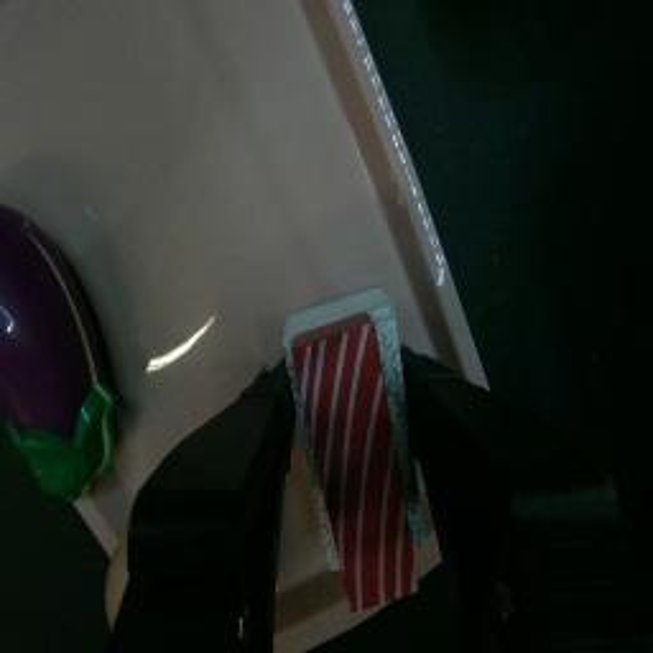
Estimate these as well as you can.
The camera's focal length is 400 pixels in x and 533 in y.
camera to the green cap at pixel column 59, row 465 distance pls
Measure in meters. roughly 0.134 meters
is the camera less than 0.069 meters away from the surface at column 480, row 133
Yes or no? no
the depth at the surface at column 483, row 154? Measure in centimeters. roughly 14.7 centimeters
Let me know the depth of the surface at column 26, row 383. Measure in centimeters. roughly 12.5 centimeters
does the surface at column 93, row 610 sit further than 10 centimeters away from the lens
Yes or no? yes
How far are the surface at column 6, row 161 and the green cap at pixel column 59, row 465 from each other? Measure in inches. roughly 3.3 inches
